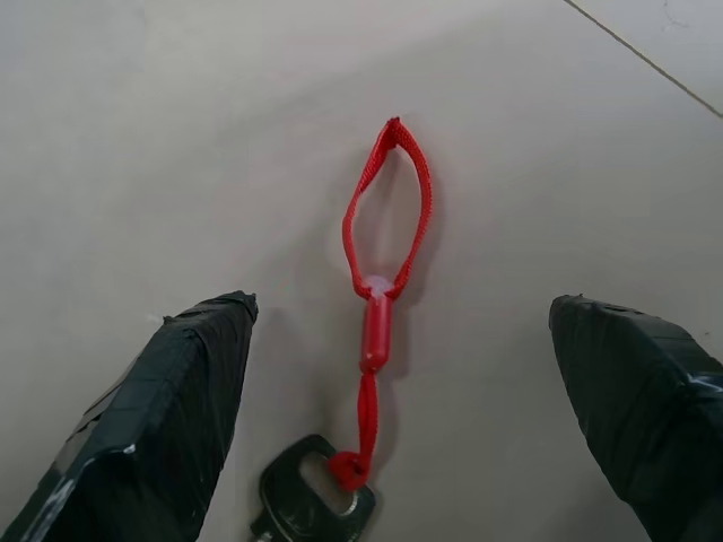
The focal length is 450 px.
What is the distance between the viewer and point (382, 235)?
0.12 metres

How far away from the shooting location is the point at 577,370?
0.09m

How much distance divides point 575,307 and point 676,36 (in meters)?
0.13

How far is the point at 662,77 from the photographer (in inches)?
5.88

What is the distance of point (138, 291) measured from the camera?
121 mm

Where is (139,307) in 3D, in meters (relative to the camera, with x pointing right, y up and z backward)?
(-0.058, -0.010, -0.119)

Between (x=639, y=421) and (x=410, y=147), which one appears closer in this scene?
(x=639, y=421)

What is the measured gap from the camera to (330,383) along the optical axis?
0.11 metres

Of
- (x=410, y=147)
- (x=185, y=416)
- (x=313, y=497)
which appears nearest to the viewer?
(x=185, y=416)

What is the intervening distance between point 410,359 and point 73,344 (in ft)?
0.28

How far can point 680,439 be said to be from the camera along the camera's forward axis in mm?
60

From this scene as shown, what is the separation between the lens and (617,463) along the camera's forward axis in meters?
0.07

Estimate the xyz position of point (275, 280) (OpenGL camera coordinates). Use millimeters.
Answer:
(-22, -3, -121)

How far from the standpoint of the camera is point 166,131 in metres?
0.15

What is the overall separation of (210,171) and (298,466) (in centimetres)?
9.1

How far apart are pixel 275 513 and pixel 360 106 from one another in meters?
0.12

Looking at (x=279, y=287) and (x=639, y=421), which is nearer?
(x=639, y=421)

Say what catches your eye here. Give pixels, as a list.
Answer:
- cord [377, 317]
